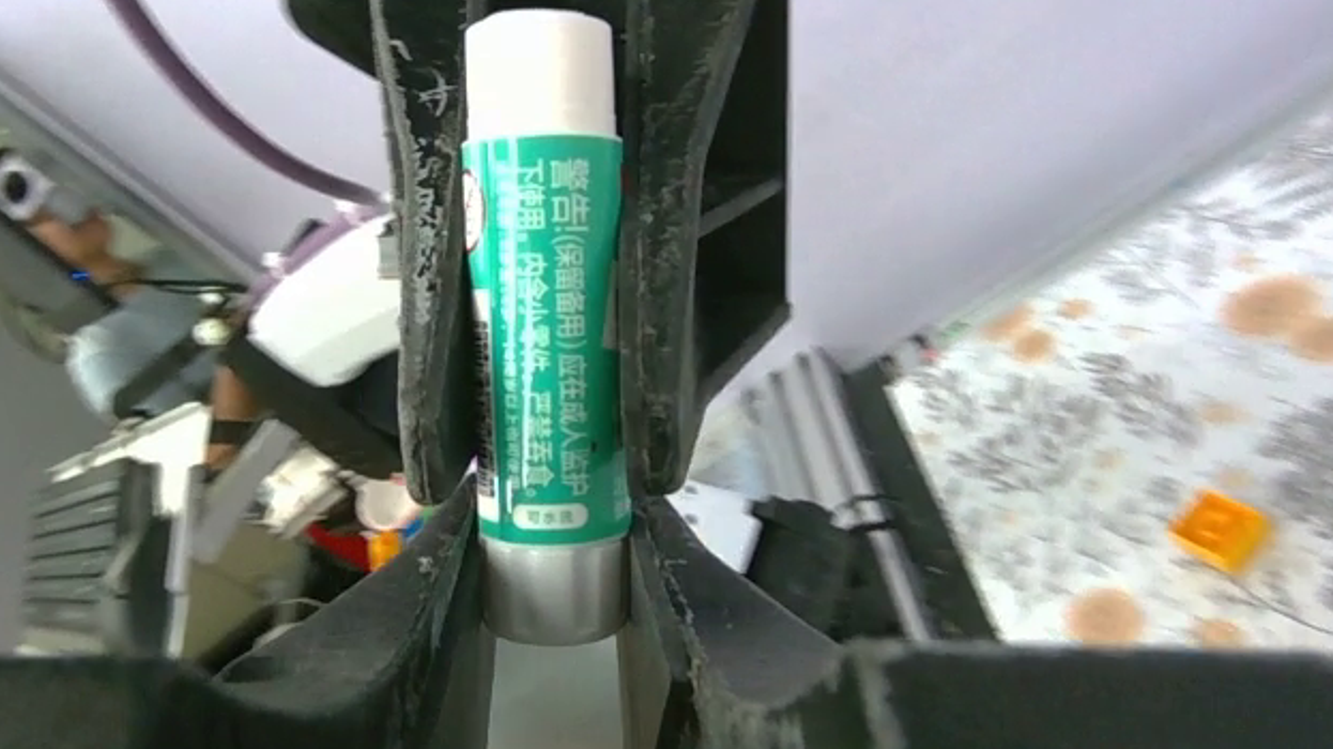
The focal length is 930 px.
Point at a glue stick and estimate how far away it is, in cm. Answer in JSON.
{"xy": [542, 150], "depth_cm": 10.5}
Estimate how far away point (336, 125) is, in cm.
69.9
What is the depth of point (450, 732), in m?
0.073
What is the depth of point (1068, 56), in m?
0.674
